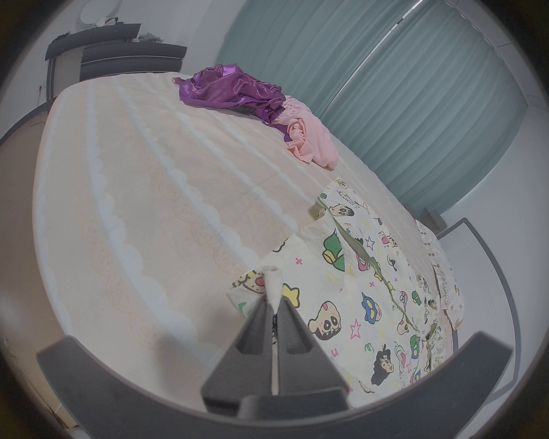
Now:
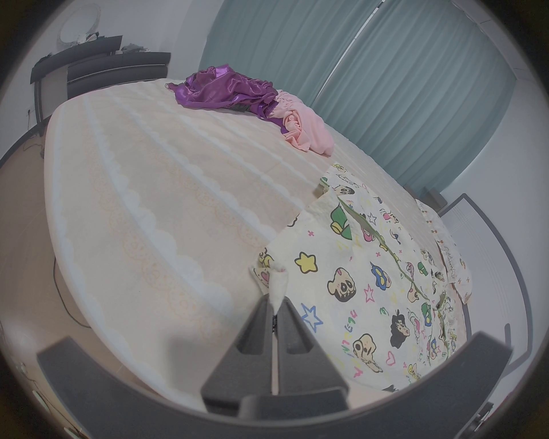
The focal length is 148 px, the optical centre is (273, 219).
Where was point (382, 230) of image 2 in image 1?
[379, 256]
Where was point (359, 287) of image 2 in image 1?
[346, 323]
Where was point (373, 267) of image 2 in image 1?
[364, 298]
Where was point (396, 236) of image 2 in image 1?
[393, 262]
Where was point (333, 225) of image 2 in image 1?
[325, 253]
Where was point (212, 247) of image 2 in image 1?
[182, 271]
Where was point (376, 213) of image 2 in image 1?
[375, 237]
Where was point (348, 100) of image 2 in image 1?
[357, 114]
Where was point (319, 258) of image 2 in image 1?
[304, 292]
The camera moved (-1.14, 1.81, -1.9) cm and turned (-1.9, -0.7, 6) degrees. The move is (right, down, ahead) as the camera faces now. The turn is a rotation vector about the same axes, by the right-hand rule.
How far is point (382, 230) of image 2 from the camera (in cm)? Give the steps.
Match in image 1: (379, 256)
Lens distortion: too large to triangulate
Depth ≈ 26.7 cm
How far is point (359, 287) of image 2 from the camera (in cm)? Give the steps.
Match in image 1: (346, 323)
Lens distortion: too large to triangulate
Depth ≈ 14.9 cm
